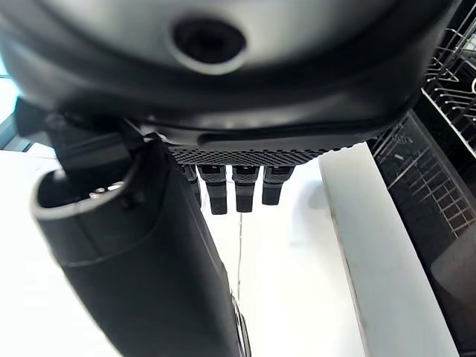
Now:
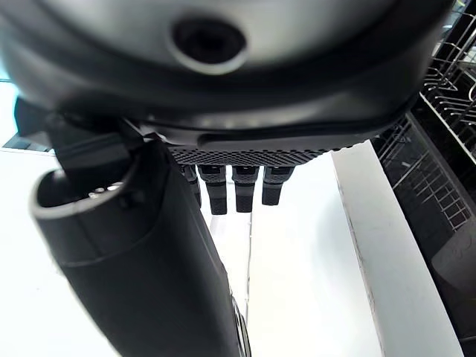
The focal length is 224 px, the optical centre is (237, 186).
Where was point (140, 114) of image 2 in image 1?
on the gripper
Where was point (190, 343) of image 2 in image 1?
on the gripper
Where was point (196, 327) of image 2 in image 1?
on the gripper
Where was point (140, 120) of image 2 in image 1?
on the gripper
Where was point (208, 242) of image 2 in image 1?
on the gripper
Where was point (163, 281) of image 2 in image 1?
on the gripper
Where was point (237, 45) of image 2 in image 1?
on the gripper
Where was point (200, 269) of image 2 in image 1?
on the gripper
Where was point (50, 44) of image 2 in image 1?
on the gripper
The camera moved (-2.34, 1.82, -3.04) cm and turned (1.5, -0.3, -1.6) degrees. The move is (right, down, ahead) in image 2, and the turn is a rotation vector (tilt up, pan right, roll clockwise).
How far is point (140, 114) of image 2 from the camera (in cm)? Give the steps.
In image 1: it moves with the camera, so can't triangulate
Estimated depth ≈ 5.3 cm
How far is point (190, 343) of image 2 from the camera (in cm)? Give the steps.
In image 1: it moves with the camera, so can't triangulate
Estimated depth ≈ 6.5 cm
